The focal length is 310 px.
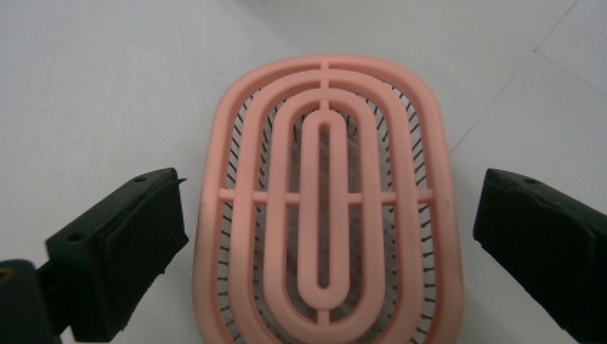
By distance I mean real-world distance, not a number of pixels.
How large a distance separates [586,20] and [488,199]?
148mm

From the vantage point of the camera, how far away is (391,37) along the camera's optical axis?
6.08 inches

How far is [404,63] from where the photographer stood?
0.15m

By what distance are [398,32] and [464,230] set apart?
100 millimetres

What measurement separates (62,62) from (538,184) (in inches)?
7.63

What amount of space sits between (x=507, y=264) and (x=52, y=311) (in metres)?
0.10

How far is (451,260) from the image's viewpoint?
8.2 cm

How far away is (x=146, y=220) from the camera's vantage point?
72 millimetres

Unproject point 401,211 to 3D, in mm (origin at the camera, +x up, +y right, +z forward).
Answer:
(-11, 28, 88)

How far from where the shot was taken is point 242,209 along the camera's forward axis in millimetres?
92

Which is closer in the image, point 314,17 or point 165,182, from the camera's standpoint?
point 165,182

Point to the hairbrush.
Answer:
(325,215)

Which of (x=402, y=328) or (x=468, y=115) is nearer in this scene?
(x=402, y=328)

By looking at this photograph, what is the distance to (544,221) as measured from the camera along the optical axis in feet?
0.23

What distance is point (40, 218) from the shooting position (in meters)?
0.12

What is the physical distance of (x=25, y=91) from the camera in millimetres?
140

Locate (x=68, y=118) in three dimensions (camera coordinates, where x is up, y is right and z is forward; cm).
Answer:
(2.4, -10.4, 13.6)

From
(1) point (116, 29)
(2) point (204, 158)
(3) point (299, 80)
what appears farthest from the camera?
(1) point (116, 29)
